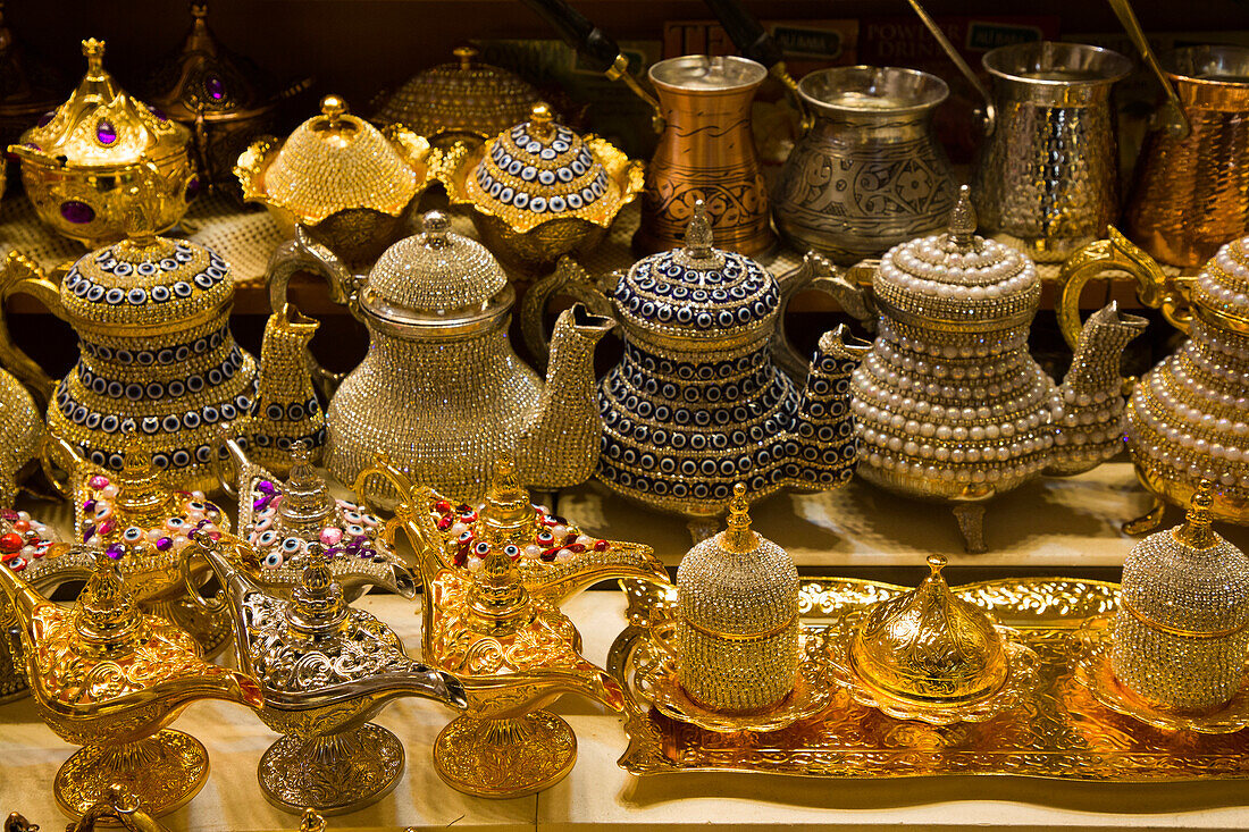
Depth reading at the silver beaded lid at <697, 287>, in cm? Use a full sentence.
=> The range from the camera to the silver beaded lid at <697, 287> is 132cm.
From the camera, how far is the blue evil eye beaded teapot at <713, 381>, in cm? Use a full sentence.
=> The distance between the lens and the blue evil eye beaded teapot at <713, 381> is 133cm.
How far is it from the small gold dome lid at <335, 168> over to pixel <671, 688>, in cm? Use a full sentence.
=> As the crow flies, the small gold dome lid at <335, 168> to pixel <671, 688> is 42cm.
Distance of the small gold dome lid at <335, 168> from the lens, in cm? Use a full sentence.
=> From the lens, the small gold dome lid at <335, 168> is about 143cm away.
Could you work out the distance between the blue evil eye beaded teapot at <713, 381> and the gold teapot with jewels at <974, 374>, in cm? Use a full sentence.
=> The Euclidean distance from the blue evil eye beaded teapot at <713, 381> to the gold teapot with jewels at <974, 374> measures 15cm.
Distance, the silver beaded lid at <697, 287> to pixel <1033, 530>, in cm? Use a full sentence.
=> The direct distance between the silver beaded lid at <697, 287> and pixel <1033, 530> works out to 26cm.
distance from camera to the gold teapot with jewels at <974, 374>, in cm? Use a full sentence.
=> The gold teapot with jewels at <974, 374> appears at a camera distance of 133cm.
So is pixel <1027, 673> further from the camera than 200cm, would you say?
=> no
